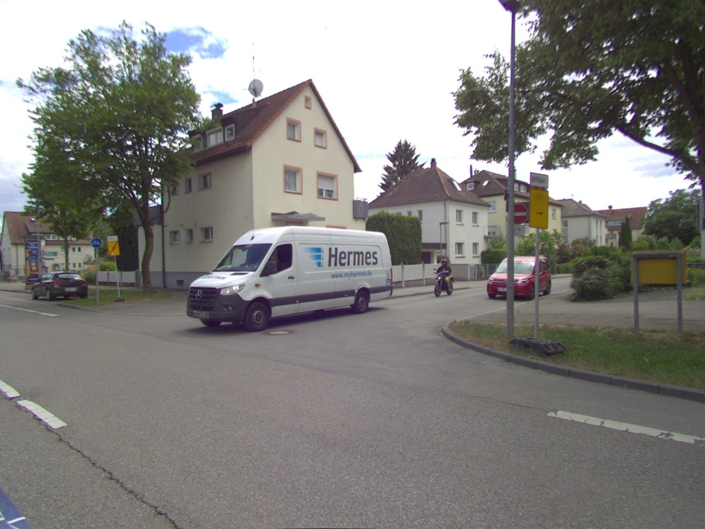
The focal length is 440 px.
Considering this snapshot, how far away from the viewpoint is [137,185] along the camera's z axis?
18803 mm

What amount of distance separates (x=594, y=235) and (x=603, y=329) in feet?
244

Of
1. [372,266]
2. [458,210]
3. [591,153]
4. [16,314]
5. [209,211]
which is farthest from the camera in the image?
[458,210]

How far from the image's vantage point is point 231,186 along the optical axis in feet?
72.4

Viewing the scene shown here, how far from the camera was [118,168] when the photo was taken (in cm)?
1856

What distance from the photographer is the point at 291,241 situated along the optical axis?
37.4 ft

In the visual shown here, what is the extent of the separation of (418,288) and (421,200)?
48.6 ft

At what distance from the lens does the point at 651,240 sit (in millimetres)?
40728

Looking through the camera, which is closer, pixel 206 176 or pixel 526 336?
pixel 526 336

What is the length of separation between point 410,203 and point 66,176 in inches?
1068

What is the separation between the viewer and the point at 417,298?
20.4 m

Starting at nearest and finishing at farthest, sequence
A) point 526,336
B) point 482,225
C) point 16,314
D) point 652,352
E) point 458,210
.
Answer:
1. point 652,352
2. point 526,336
3. point 16,314
4. point 458,210
5. point 482,225

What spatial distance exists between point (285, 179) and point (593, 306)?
15.1m

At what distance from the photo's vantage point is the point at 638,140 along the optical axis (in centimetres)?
842

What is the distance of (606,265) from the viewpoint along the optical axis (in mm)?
17572

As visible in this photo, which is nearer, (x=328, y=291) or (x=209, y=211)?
(x=328, y=291)

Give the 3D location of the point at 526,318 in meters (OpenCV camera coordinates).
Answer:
(4.51, 1.35, 11.69)

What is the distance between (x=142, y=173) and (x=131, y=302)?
5.51 m

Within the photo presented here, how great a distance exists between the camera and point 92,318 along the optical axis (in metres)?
13.7

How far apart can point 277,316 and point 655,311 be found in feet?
32.8

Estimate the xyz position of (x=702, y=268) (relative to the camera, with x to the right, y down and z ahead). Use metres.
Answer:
(19.75, 0.23, 25.98)

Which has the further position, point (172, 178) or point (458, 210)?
point (458, 210)

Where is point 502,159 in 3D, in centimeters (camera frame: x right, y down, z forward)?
(316, -217, 951)
